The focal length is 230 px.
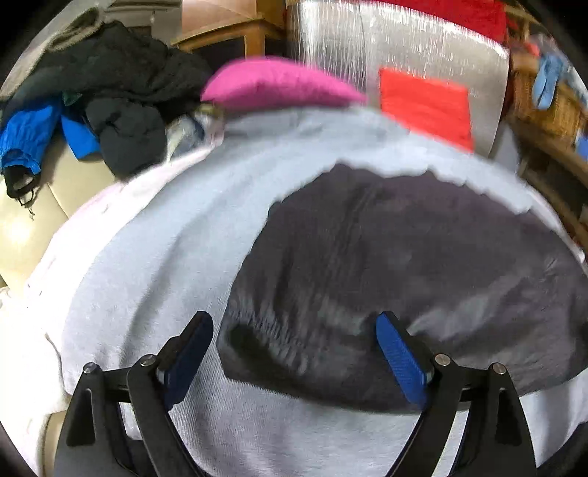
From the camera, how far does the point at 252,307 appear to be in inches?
4.69

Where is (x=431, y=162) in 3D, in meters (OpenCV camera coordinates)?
(0.307, -0.197, 0.408)

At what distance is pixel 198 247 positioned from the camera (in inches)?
8.43

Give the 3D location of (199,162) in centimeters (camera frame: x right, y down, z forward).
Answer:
(-19.6, -18.7, 42.3)

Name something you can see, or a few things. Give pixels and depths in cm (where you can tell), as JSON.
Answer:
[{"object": "red cushion", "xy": [426, 102], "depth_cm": 62.0}, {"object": "pink pillow", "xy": [279, 86], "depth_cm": 40.8}, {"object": "silver quilted panel", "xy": [397, 48]}, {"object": "pale grey sheet", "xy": [154, 257], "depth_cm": 21.0}]

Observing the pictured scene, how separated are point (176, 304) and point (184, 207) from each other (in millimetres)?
158

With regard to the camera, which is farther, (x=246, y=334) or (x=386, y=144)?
(x=386, y=144)

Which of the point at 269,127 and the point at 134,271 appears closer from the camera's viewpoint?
the point at 134,271

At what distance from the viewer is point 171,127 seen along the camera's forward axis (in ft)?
1.50

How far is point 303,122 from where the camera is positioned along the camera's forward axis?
0.50 m

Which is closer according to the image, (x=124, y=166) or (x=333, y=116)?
(x=124, y=166)

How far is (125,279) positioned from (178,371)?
179mm

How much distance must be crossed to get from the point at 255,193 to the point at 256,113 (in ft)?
1.17

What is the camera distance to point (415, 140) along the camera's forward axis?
21.47 inches

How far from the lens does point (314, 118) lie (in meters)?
0.50

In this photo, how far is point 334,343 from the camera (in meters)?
0.10

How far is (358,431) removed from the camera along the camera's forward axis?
0.10 metres

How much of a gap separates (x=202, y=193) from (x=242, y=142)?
26.4 cm
